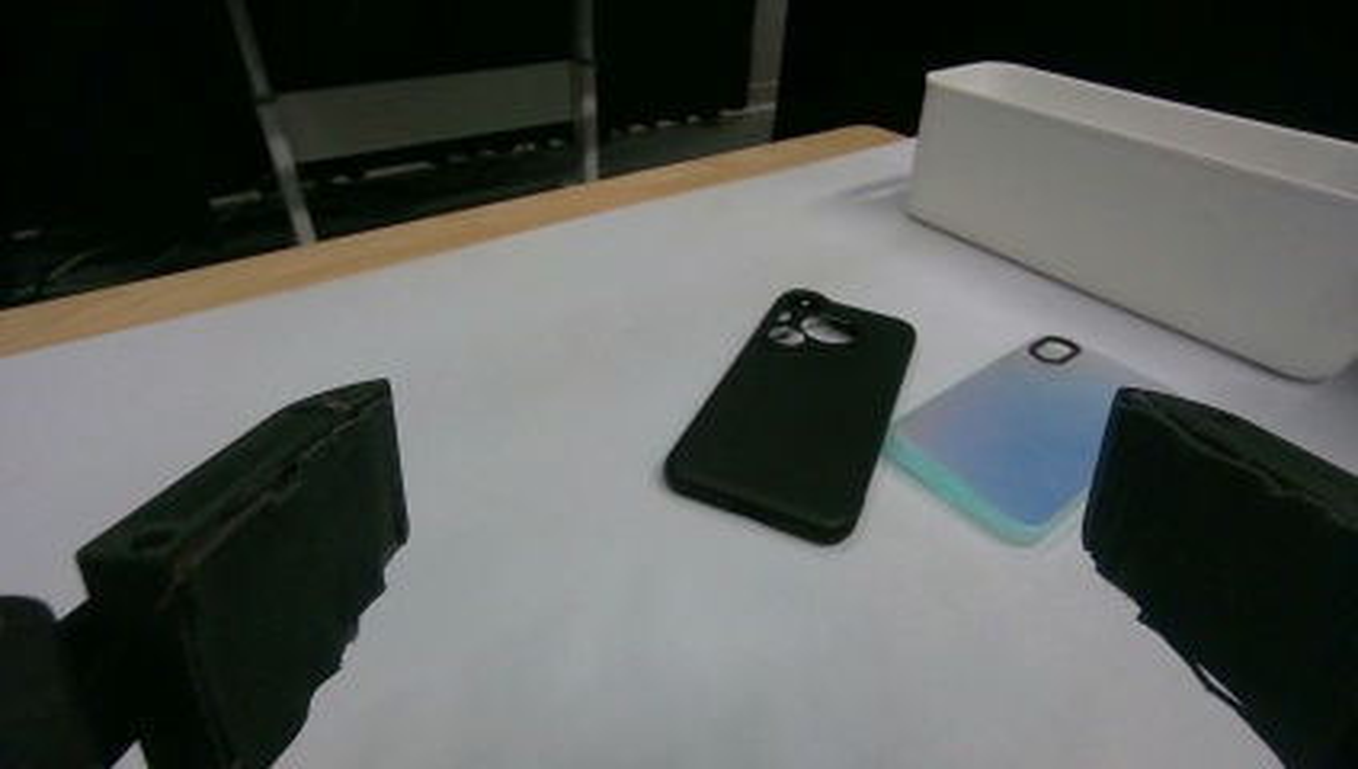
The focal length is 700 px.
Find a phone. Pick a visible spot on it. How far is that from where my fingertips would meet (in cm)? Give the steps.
Where the fingertips would meet: at (738, 431), depth ≈ 11.4 cm
Phone: at (776, 453), depth ≈ 28.2 cm
Ahead = object depth - fingertip depth = 28.2 - 11.4 = 16.8 cm
Right of the fingertips ≈ 3.0 cm
Down from the fingertips ≈ 2.0 cm
Straight-line distance = √(ahead² + right² + down²) = √(16.8² + 3.0² + 2.0²) = 17.2 cm
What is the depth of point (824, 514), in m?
0.257
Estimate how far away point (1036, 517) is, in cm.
27.3
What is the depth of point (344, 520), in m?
0.075
